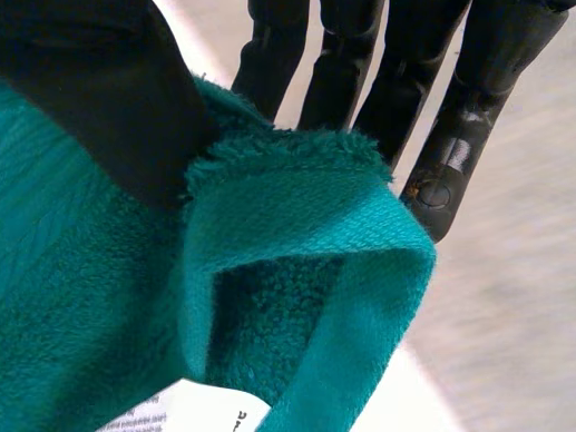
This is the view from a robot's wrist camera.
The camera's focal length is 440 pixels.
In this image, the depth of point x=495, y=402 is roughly 57.6 cm.
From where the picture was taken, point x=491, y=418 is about 57.9 cm away.
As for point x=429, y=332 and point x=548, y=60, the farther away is point x=429, y=332.
